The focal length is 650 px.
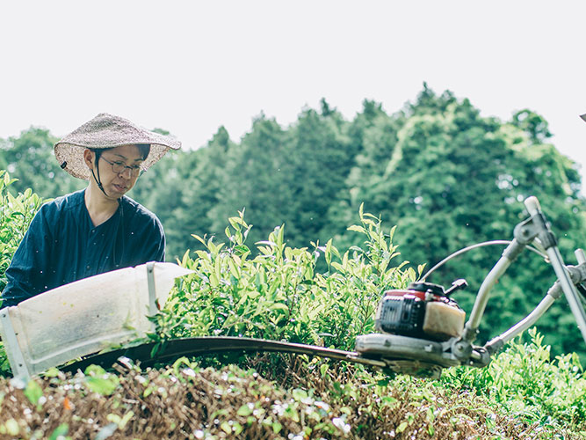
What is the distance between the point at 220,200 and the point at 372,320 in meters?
31.1

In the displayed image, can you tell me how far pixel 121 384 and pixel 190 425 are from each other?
0.39 meters

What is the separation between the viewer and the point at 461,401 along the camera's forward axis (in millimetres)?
4390

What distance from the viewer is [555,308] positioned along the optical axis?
20428 millimetres

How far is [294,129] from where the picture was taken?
3379 cm

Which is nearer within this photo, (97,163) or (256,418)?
(256,418)

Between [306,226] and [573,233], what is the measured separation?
1219 centimetres

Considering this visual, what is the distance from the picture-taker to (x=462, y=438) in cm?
364

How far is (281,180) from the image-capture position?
31422 mm

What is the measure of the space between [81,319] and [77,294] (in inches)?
4.9

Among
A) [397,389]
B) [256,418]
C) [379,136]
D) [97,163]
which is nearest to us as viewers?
[256,418]

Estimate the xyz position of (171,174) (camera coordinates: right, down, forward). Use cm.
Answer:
(-826, -308, 4435)

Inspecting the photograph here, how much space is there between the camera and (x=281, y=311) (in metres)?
3.61

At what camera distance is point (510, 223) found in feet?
74.9

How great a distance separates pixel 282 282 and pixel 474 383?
243 cm

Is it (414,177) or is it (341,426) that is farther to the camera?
(414,177)

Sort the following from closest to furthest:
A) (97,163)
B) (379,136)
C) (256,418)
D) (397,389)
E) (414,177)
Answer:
(256,418)
(397,389)
(97,163)
(414,177)
(379,136)

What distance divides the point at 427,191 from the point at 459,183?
1247 millimetres

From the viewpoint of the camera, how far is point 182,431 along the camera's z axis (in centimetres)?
263

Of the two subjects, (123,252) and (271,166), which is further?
(271,166)

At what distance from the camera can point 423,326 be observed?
2857mm

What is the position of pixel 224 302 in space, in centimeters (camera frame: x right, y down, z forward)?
(-37, 45, 355)

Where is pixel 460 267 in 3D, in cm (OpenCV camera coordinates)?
(574, 161, 2207)
